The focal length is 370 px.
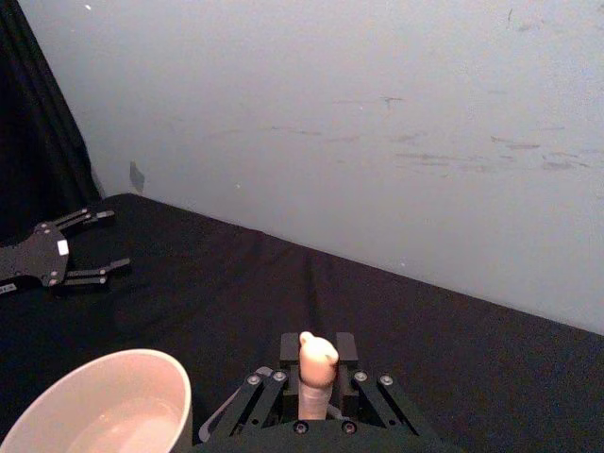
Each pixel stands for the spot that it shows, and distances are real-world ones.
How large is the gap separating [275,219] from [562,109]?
0.40m

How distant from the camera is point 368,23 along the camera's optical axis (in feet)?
1.20

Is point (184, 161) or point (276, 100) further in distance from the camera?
point (184, 161)

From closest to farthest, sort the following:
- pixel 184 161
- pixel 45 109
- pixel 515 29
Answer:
pixel 515 29 < pixel 184 161 < pixel 45 109

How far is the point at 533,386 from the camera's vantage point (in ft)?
1.05

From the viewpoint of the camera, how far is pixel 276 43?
442mm

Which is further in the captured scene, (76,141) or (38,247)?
(76,141)

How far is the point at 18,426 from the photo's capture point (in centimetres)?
26.9

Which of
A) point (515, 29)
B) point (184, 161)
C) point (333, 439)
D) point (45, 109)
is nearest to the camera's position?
point (333, 439)

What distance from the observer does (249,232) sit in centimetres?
62.3

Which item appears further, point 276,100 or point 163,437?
point 276,100

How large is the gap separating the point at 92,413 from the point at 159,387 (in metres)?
0.06

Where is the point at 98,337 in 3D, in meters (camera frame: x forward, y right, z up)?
(0.446, -0.244, -0.134)

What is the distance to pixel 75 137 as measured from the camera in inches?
34.79

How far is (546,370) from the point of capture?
1.087 feet

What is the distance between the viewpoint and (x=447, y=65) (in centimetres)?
34.1

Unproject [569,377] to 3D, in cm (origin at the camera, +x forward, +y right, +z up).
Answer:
(32.2, 23.6, -13.2)

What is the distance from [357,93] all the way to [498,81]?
0.14 meters

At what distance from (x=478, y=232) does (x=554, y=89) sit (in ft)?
0.51

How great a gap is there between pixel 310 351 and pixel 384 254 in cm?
36.1

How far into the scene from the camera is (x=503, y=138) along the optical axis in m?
0.34

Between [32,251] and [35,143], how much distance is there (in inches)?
25.41

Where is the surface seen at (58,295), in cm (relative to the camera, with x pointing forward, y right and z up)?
(35.5, -23.2, -6.7)
